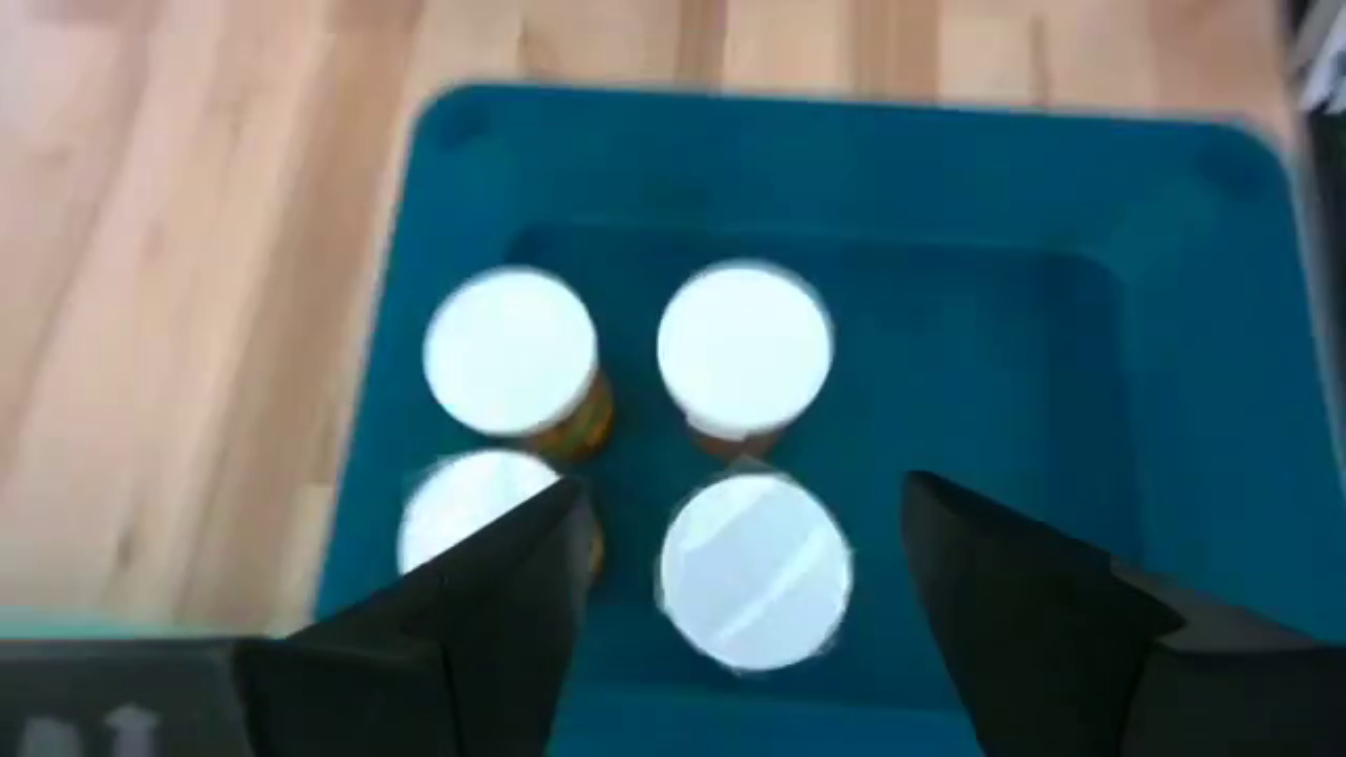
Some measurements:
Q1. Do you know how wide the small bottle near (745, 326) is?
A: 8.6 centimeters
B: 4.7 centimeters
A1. B

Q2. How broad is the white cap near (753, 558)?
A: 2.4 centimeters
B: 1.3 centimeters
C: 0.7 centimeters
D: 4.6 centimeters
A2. D

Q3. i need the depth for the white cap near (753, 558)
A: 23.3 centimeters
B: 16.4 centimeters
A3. B

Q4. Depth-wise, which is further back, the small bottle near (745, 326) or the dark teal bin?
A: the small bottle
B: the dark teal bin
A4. B

